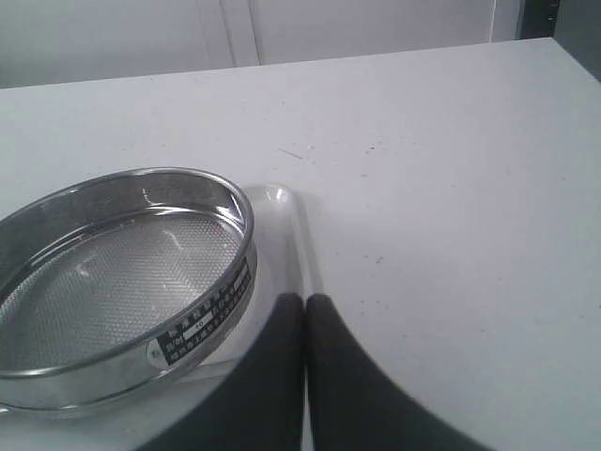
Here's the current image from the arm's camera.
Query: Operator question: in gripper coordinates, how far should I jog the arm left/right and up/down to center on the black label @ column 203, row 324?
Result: It's 56 mm to the left and 86 mm down in the gripper's frame.
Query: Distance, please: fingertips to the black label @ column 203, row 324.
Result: Around 165 mm, I'd say.
